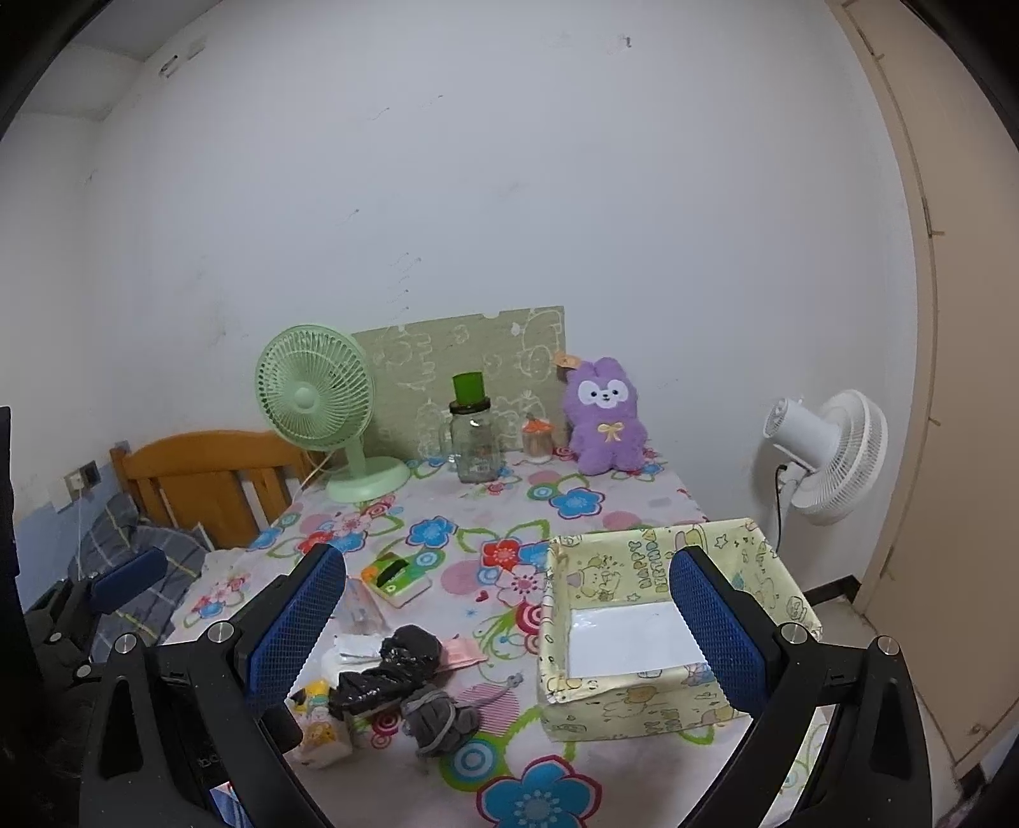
the green cap distance to camera: 64.5 cm
the green desk fan distance to camera: 54.7 cm
the purple plush rabbit distance to camera: 66.5 cm
the pale yellow fabric box distance to camera: 33.4 cm
the purple plush rabbit grip opening: 12.0 cm
